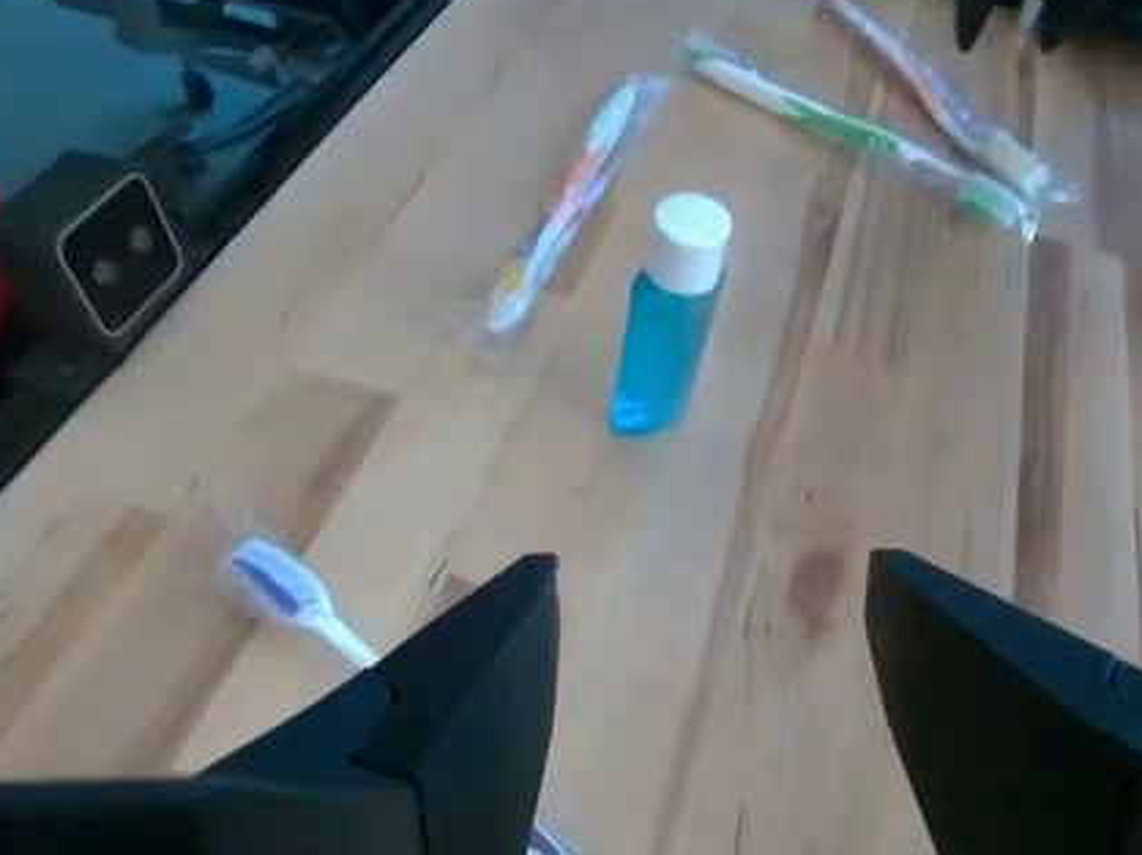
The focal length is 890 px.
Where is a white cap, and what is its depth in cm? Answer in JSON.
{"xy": [695, 225], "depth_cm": 25.0}
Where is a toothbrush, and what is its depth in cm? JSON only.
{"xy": [987, 198], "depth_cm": 41.1}
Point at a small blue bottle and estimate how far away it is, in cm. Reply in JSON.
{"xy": [676, 285], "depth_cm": 25.7}
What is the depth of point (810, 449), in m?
0.322
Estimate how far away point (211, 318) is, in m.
0.322
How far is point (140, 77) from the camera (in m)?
1.683
